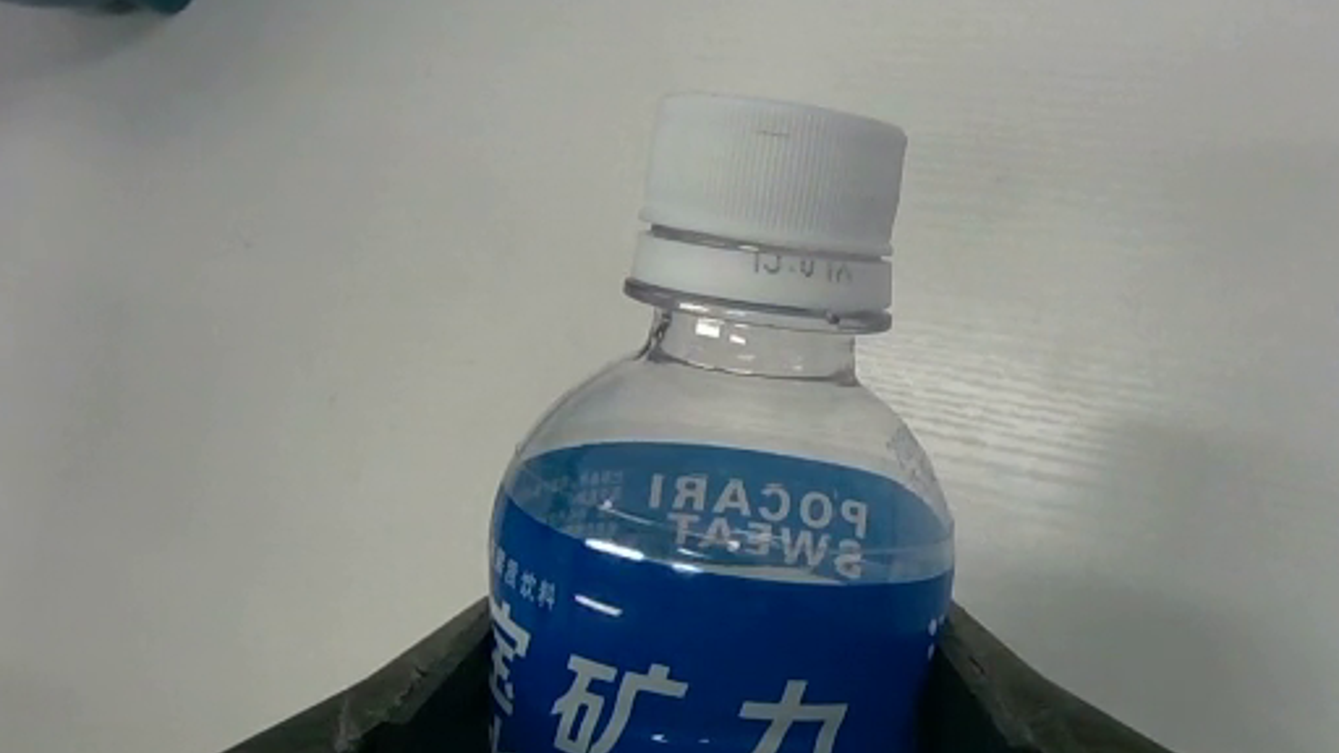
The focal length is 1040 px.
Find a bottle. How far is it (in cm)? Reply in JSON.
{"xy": [725, 537], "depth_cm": 10.4}
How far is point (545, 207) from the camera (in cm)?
32.2
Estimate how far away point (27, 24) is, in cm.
48.1
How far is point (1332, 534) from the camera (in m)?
0.215
